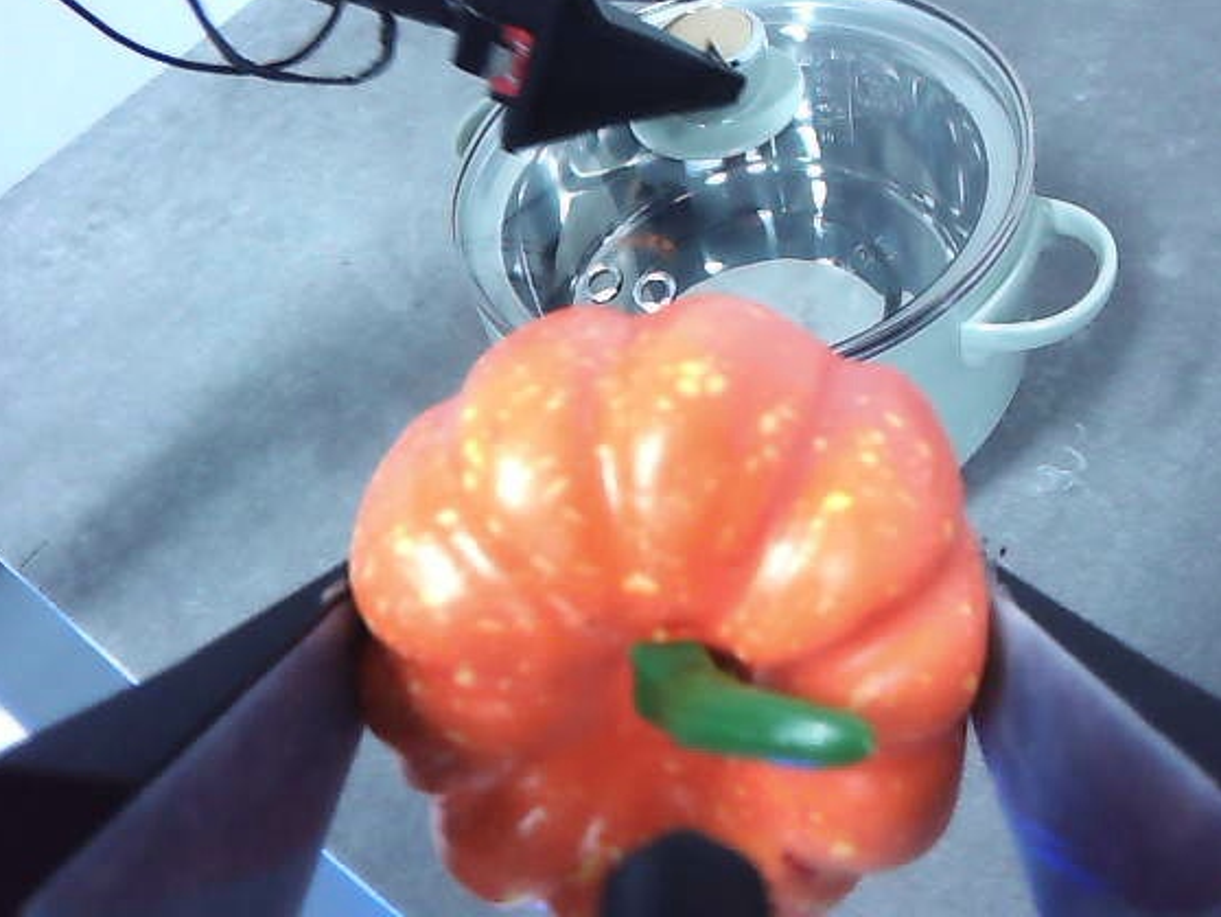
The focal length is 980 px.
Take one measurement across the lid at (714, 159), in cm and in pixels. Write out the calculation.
Physical span ≈ 24.5 cm
Edges: (468, 144), (1029, 180)
Apparent span = sqrt((1029 - 468)^2 + (180 - 144)^2) = 562 px
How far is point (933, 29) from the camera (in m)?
0.44
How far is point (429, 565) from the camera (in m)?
0.11
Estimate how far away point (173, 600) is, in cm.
50.3
